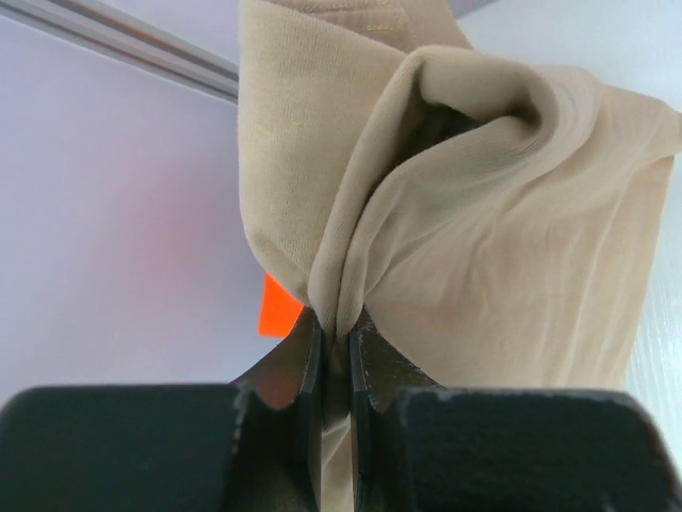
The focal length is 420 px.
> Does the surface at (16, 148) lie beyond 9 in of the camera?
yes
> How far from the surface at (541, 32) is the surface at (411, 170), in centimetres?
approx. 31.0 cm
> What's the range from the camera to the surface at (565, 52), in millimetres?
approx. 322 mm
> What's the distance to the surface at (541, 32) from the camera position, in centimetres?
approx. 33.2 cm
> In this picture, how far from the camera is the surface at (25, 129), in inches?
approx. 12.7 in
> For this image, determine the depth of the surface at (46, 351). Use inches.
approx. 12.9 in
